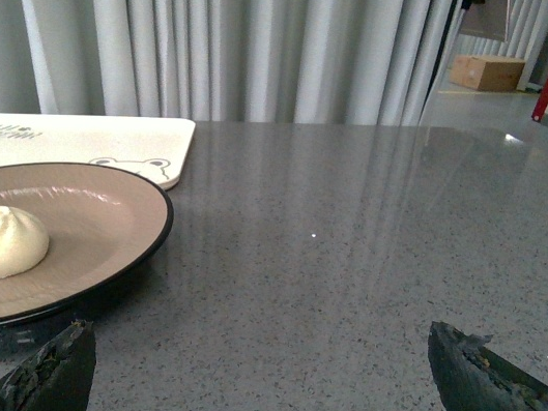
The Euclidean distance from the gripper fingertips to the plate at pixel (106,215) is 10 in.
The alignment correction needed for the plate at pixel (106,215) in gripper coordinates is 4 in left and 3 in down.
